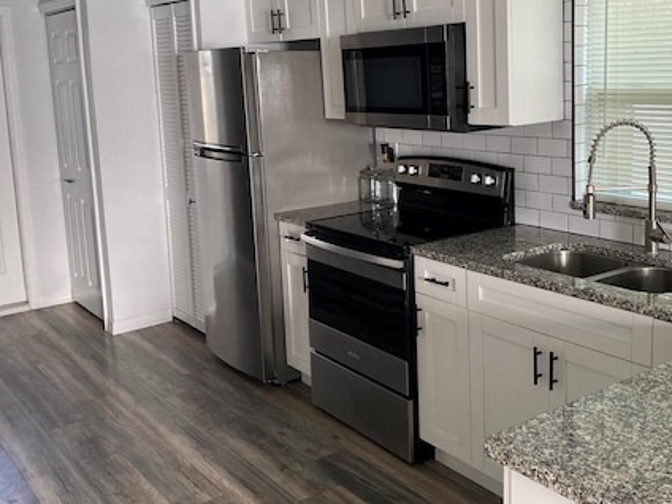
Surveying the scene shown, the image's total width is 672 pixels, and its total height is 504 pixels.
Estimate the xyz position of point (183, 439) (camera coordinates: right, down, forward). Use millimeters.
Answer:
(-671, 825, 3549)

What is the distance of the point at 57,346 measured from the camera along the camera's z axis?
4.87 metres

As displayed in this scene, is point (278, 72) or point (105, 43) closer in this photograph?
point (278, 72)

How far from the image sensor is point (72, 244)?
5.55m

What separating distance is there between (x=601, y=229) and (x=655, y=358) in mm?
910

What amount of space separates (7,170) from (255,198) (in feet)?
7.90

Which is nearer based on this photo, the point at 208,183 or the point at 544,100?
the point at 544,100

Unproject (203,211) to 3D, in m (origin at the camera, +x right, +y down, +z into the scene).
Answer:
(-0.71, -0.22, 4.25)

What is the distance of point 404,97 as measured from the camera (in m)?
3.22

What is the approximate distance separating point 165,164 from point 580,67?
2.84 meters

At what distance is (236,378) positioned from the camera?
4.21m

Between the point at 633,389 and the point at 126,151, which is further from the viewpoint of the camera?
the point at 126,151

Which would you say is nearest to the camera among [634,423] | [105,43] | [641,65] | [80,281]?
[634,423]

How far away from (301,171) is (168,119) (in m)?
1.36

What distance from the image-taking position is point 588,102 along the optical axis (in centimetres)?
306

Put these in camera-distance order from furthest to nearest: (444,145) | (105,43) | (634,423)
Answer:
1. (105,43)
2. (444,145)
3. (634,423)

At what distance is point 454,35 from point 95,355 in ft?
9.47

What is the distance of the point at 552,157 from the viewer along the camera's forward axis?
317 cm

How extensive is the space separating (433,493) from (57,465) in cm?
159

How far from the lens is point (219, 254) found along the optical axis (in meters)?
4.18

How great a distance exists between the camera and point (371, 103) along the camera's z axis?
3.44 meters

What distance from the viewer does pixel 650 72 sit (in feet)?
9.28

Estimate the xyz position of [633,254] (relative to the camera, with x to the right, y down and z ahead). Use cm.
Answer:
(108, 1, 278)
